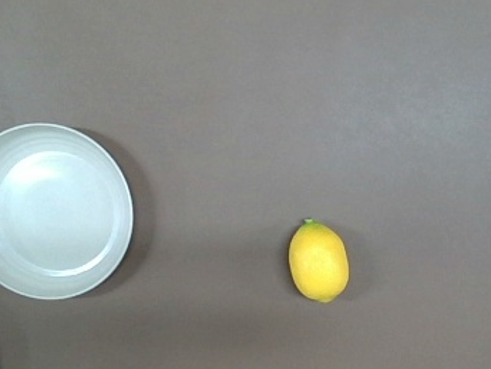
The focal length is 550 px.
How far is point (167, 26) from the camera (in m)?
0.610
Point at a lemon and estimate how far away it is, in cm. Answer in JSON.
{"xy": [319, 260], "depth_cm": 57.9}
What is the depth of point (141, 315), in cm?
65.2
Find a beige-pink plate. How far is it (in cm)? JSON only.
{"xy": [44, 212], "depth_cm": 63.2}
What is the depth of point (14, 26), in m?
0.613
